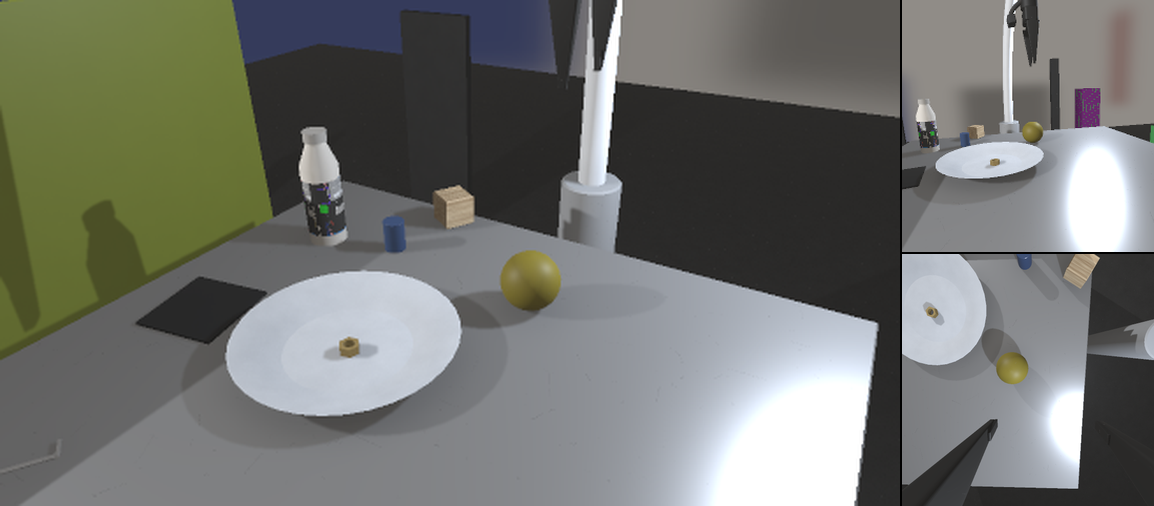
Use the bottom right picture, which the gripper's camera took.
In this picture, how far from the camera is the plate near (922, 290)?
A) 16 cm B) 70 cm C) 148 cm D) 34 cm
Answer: D
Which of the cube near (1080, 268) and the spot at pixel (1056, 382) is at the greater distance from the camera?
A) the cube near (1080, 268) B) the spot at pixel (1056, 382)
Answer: B
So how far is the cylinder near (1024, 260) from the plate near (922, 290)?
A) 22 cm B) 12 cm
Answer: A
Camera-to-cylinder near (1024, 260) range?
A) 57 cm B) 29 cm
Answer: B
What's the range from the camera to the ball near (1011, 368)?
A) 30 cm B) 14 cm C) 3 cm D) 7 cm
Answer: A
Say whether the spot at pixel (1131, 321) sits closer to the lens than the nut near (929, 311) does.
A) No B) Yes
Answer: A
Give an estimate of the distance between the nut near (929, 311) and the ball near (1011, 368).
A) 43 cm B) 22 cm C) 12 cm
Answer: B
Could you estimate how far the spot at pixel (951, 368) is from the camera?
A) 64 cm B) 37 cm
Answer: B
